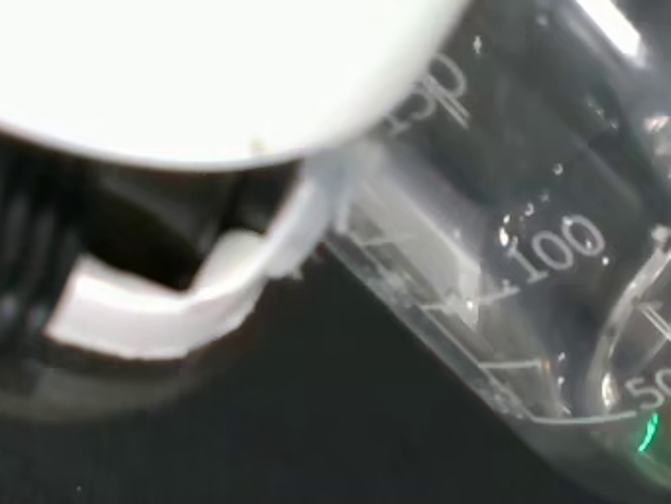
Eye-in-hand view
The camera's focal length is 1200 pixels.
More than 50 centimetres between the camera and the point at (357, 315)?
nope
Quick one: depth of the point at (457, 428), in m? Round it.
0.27
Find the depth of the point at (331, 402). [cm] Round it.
26
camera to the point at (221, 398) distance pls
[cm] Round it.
26
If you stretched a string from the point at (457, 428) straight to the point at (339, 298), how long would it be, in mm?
41
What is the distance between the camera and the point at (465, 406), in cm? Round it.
27
